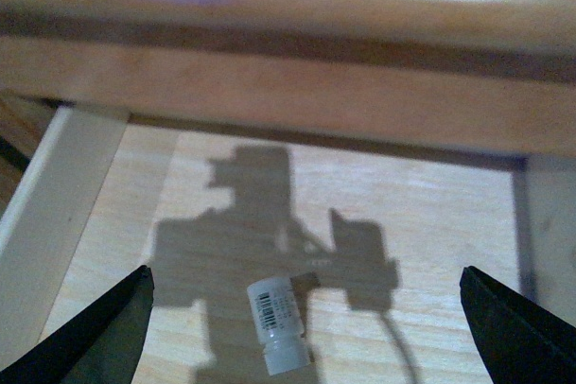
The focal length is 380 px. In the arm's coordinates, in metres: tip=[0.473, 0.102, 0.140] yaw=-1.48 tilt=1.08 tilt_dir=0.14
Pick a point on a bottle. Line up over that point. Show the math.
Bottle: at (277, 324)
Going straight down, the gripper lands at: (309, 362)
Error right in the image ≈ -0.018 m
Error up in the image ≈ 0.021 m
Image right, in the arm's axes = (cos(yaw), sin(yaw)) = (cos(-1.48), sin(-1.48)) = (0.091, -0.996)
Image up, in the arm's axes = (-sin(yaw), cos(yaw)) = (0.996, 0.091)
Move = error right · image right + error up · image up = -0.018 · (0.091, -0.996) + 0.021 · (0.996, 0.091) = (0.019, 0.020) m
New position = tip + move = (0.473, 0.102) + (0.019, 0.020) = (0.492, 0.122) m
Length of the move = √(0.019² + 0.020²) = 0.028 m
Lined up before moving (within 0.02 m)? 0.028 ≥ 0.02, so no
